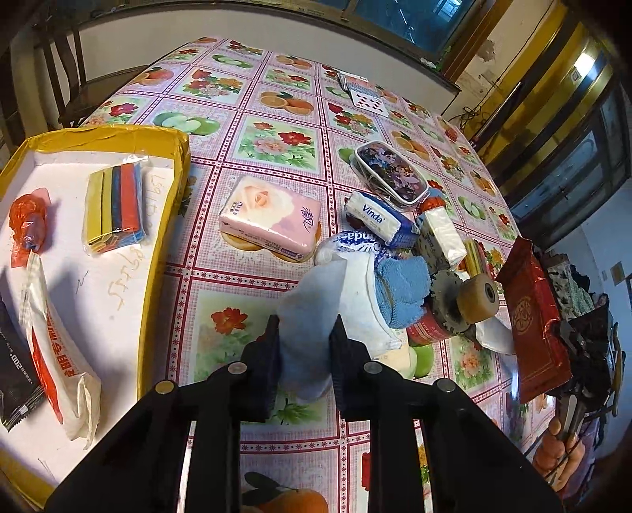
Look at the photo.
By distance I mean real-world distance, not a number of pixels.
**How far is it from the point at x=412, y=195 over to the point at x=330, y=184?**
My estimate is 3.9 inches.

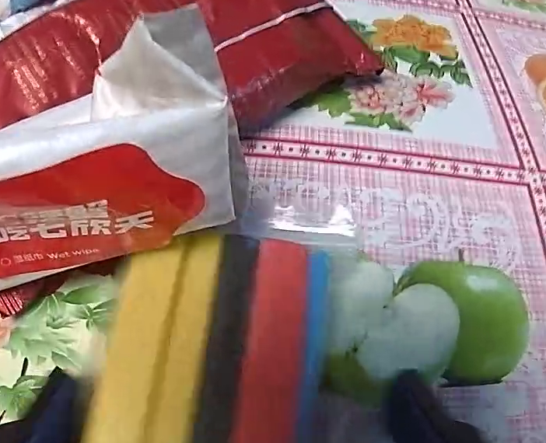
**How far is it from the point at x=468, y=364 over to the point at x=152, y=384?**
My estimate is 3.4 inches.

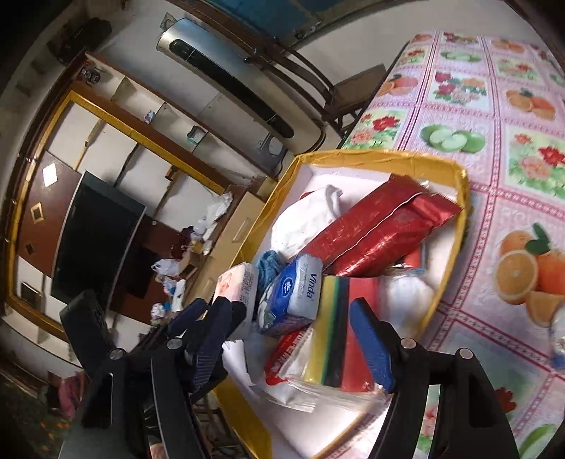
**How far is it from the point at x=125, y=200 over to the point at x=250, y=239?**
My estimate is 67.6 inches.

